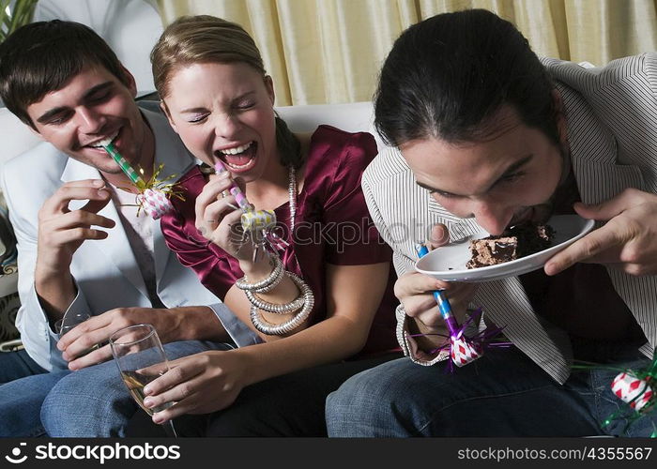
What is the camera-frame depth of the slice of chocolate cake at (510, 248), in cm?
130.1
